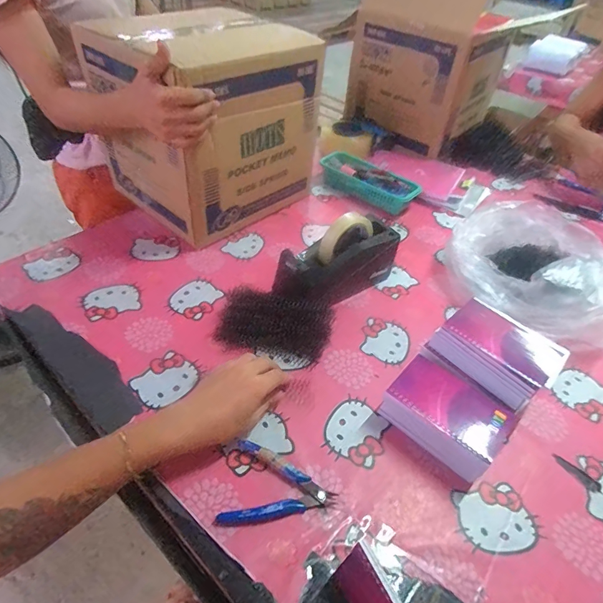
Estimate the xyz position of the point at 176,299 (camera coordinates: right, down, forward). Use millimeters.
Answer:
(-199, -4, 648)

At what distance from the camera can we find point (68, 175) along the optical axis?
3.009ft

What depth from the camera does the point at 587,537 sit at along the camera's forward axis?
438 millimetres

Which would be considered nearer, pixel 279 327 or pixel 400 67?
pixel 279 327

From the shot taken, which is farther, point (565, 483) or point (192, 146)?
point (192, 146)

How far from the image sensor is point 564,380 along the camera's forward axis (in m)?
0.587

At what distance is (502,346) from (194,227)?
52.2 cm

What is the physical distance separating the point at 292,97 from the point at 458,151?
56.6cm

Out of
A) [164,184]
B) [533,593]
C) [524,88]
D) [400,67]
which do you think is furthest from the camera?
[524,88]

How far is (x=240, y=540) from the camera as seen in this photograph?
1.345ft

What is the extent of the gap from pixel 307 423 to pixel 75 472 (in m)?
0.252

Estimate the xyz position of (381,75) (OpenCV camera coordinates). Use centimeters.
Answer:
(20.1, -56.9, 102.3)

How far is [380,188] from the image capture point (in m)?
0.877

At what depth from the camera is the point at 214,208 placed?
70.9cm

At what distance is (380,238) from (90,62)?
56.7cm

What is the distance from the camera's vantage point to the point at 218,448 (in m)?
0.475

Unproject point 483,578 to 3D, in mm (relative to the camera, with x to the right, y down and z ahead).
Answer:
(179, 272, 400)

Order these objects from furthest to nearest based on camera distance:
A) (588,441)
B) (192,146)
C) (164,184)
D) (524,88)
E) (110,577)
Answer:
(524,88), (110,577), (164,184), (192,146), (588,441)

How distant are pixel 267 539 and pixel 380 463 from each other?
152 millimetres

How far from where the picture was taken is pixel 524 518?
0.446m

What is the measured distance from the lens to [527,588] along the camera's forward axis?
1.314ft

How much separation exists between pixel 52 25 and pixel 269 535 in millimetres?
939

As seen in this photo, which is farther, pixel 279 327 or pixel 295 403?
pixel 279 327
